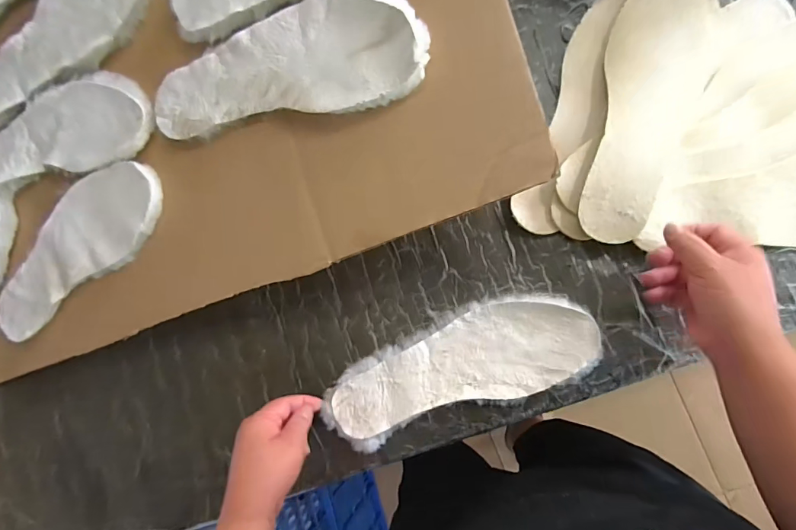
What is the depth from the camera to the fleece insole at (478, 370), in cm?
44.9
